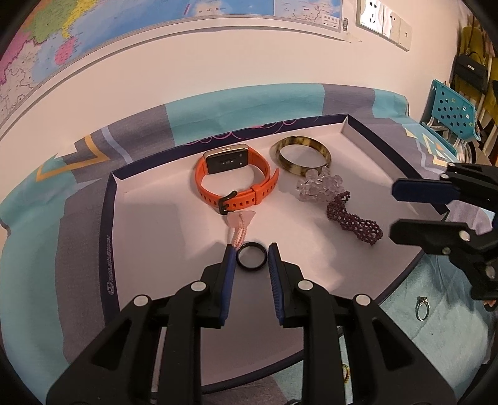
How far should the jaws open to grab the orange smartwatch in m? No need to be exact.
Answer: 0.07 m.
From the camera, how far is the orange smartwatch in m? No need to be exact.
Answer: 0.18 m.
